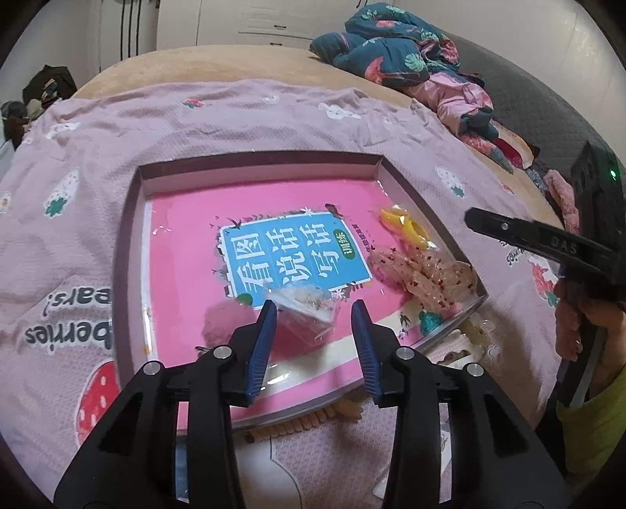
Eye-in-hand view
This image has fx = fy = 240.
<question>How far into the scene is the tray near (129,219), counting from the camera?</question>
<answer>156 millimeters or so.</answer>
<question>How far into the scene is the earring card near (307,309), counting from the camera?</question>
<answer>134 millimeters or so.</answer>
<question>How far into the scene is the spot at pixel (321,171), counting from the camera?</question>
<answer>284 millimeters or so.</answer>
<question>How far into the scene is the spot at pixel (506,352), counting from the camera?</question>
<answer>193 millimeters or so.</answer>
<question>How far into the scene is the spot at pixel (298,360), counting from the camera?</question>
<answer>157 millimeters or so.</answer>
<question>How far into the scene is the spot at pixel (382,138), counting from the camera?</question>
<answer>406 millimeters or so.</answer>
